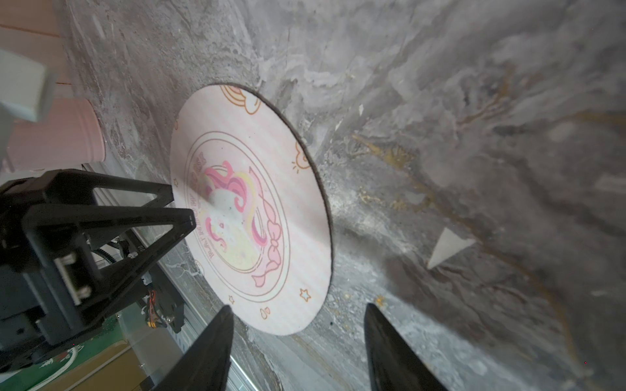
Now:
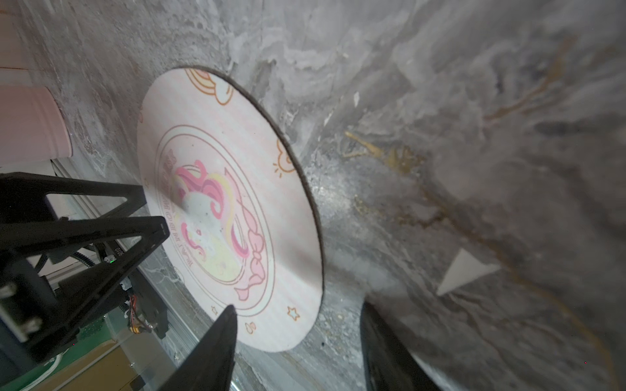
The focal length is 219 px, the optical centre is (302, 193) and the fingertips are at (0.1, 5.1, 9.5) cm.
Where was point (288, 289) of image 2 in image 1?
[301, 272]
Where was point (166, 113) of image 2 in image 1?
[200, 121]
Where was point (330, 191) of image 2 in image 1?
[339, 184]
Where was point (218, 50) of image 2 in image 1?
[250, 71]
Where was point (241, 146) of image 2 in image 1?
[265, 148]
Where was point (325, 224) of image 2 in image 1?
[334, 213]
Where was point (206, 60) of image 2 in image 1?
[239, 79]
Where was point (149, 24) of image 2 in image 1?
[191, 49]
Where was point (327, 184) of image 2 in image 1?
[337, 178]
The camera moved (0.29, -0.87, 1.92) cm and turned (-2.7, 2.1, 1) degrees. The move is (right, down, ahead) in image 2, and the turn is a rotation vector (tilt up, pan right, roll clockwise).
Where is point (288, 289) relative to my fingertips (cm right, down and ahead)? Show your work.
In image 1: (301, 272)
Lens distortion: small
Without the rotation = (301, 272) rotated by (2.7, -2.1, -1) degrees = (294, 261)
Disparity in y = 261 − 289 = -28 px
Pixels from centre = 261 − 193 = 68 px
Depth = (focal length × move down − pixels from centre × move ahead) / disparity = (219 × (-0.87) − 68 × 1.92) / (-28) = (-190.53 − 130.56) / (-28) = -321.09 / (-28) = 11.5 cm
Right of the camera ≈ -0.7 cm
Down from the camera ≈ 4.7 cm
From the fingertips = (right, down, depth) − fingertips = (-0.7, 4.7, 11.5) − (0.1, 5.1, 9.5) = (-0.8, -0.4, 2.0) cm
Is that point where the fingertips would close? no
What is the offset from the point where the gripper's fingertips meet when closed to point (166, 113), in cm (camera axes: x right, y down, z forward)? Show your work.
In image 1: (200, 121)
Lens distortion: small
Without the rotation = (200, 121) rotated by (2.7, -2.1, -1) degrees = (187, 110)
Disparity in x = 187 − 166 = 21 px
Pixels from centre = 187 − 302 = -115 px
Depth = (focal length × move right − pixels from centre × move ahead) / disparity = (219 × 0.29 − (-115) × 1.92) / 21 = (63.51 − (-220.8)) / 21 = 284.31 / 21 = 13.5 cm
Right of the camera ≈ -8.4 cm
Down from the camera ≈ -4.6 cm
From the fingertips = (right, down, depth) − fingertips = (-8.4, -4.6, 13.5) − (0.1, 5.1, 9.5) = (-8.5, -9.7, 4.0) cm
Is that point where the fingertips would close? no
